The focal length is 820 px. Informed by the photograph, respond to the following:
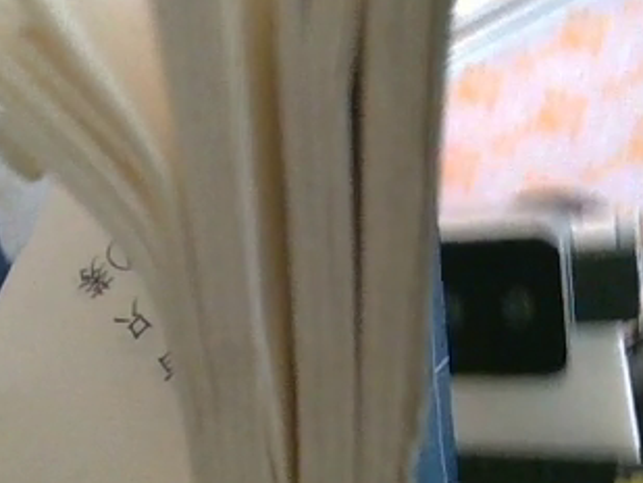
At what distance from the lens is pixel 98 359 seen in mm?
75

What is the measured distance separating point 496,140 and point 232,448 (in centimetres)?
85.2

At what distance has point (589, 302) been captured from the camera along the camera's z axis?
20.4 centimetres

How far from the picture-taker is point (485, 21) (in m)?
0.883

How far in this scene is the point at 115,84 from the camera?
0.181 ft

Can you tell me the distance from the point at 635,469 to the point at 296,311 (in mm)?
161

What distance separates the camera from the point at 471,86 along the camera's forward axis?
894mm

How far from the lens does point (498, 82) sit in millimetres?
886

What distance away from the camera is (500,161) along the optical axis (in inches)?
34.12

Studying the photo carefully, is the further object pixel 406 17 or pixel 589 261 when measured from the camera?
pixel 589 261

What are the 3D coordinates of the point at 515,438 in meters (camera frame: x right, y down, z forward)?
(0.050, 0.051, 0.210)

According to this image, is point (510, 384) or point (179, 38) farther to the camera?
point (510, 384)

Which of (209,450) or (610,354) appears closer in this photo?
(209,450)

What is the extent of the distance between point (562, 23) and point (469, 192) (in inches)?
8.04

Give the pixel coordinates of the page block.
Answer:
[325, 198]

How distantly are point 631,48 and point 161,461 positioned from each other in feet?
2.875

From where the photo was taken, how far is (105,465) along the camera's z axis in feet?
0.230

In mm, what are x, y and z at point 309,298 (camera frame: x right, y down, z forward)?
(-1, 4, 50)
